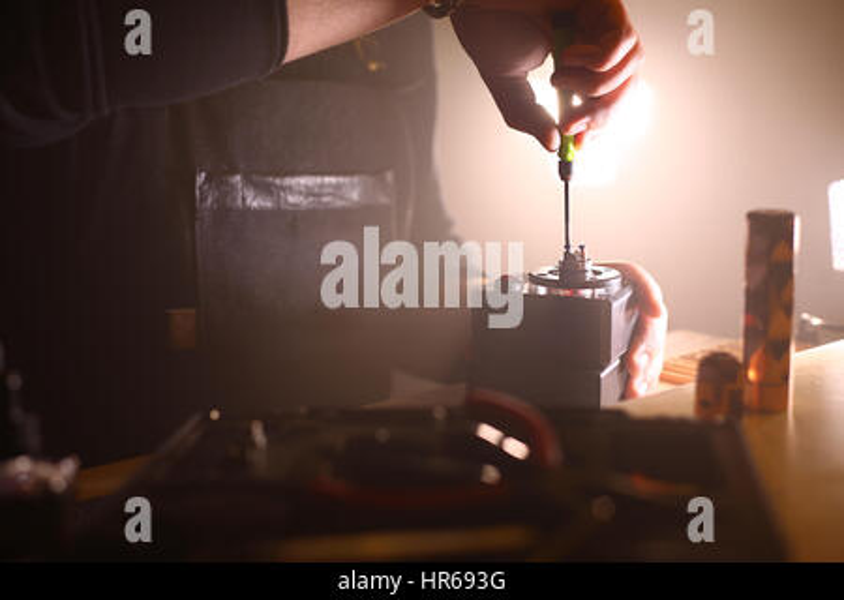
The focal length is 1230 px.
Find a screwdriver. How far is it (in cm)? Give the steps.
Location: (563, 105)
Opposite edges: (561, 14), (567, 254)
Apparent span = √((567 - 561)² + (254 - 14)²) = 240 px
True span ≈ 12.5 cm
Distance from the camera = focal length × true span / apparent span = 1230 × 12.5 / 240 = 64.1 cm
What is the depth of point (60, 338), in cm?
77.6
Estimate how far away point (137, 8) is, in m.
0.54
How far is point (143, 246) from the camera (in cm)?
79.6
